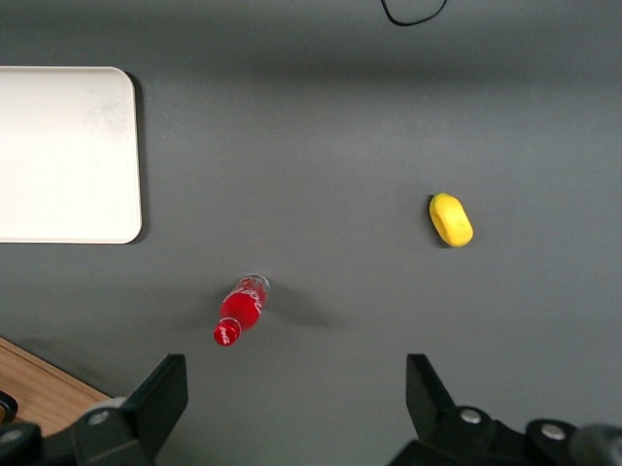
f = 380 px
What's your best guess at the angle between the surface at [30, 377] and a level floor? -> 90°
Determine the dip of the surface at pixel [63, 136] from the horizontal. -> 0°
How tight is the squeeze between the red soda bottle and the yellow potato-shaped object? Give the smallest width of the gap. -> 11 inches
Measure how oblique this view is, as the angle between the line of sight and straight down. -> 8°
